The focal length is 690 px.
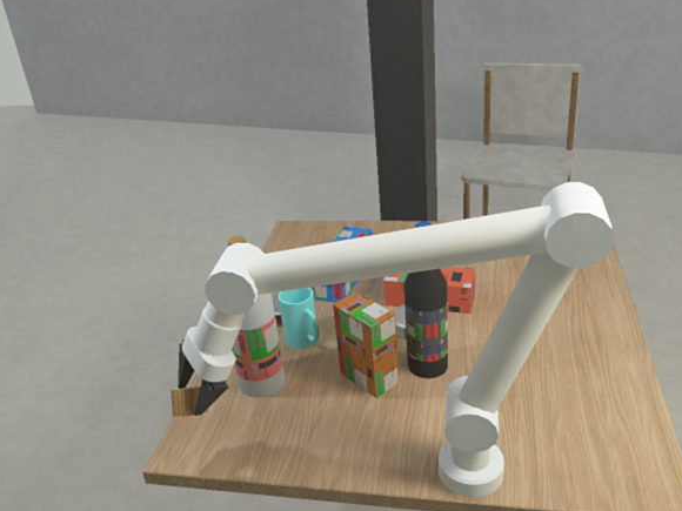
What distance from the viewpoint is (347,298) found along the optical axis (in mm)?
1250

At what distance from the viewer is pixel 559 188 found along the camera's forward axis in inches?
33.90

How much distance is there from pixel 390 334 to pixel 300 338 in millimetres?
239

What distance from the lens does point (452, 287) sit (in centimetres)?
143.0

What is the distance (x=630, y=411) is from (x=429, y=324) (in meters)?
0.360

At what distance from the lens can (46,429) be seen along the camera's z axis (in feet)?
8.325

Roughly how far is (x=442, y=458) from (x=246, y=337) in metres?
0.388

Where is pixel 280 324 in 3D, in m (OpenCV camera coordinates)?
(-0.129, 0.147, 1.463)

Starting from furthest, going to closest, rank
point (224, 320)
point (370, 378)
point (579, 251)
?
point (370, 378) → point (224, 320) → point (579, 251)

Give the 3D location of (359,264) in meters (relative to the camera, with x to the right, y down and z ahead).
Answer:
(0.024, 0.013, 0.916)

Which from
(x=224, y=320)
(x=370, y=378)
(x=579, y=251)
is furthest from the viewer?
(x=370, y=378)

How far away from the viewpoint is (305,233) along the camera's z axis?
1823 mm

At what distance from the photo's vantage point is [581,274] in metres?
1.546

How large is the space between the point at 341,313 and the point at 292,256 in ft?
0.979

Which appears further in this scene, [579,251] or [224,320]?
[224,320]

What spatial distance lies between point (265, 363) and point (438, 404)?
0.315m

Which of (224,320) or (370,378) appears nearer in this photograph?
(224,320)

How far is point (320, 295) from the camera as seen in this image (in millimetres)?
1531

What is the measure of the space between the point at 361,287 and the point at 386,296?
10.0 centimetres

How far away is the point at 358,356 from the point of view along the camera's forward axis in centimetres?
124.2

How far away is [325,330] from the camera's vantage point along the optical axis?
1.442 meters

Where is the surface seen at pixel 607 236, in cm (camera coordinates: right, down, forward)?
(30.5, -2.2, 80.4)
